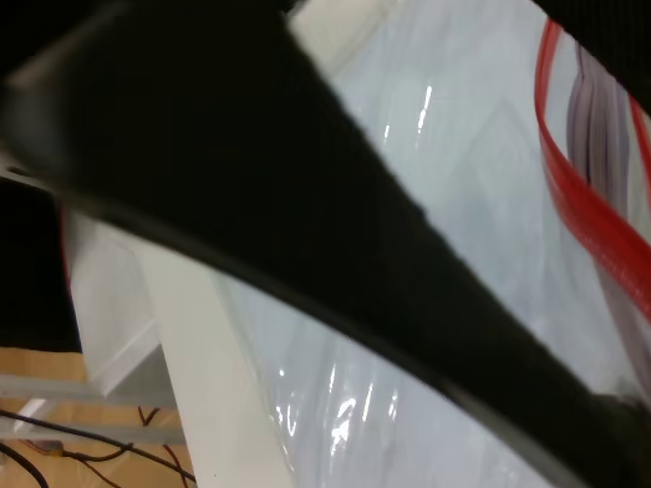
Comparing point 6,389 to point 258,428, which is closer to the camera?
point 258,428

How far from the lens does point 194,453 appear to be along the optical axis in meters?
0.389

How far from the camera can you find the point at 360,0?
372mm

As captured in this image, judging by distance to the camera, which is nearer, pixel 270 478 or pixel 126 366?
pixel 270 478

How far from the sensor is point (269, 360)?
1.195ft

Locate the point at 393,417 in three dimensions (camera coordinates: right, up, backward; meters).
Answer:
(0.028, -0.070, -0.304)

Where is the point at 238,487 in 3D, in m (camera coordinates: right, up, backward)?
(-0.041, -0.115, -0.360)

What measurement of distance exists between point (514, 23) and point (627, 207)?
0.308 ft

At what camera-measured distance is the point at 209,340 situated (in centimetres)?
40.0

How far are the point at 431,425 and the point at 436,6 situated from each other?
181 mm

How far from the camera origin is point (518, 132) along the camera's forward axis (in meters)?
0.293

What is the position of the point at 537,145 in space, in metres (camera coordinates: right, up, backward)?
(0.080, 0.038, -0.286)

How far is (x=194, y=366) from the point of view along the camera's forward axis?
15.92 inches

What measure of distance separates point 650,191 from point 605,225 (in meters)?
0.019

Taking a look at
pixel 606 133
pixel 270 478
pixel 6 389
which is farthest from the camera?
pixel 6 389

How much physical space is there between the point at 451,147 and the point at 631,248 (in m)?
0.089

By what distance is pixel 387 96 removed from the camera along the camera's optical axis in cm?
34.5

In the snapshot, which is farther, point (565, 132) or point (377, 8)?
point (377, 8)

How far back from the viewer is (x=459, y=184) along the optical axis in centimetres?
30.6

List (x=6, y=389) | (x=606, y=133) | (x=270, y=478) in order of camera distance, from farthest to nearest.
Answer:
(x=6, y=389), (x=270, y=478), (x=606, y=133)

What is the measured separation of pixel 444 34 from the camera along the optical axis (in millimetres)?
328

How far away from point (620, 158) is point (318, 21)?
0.189 meters
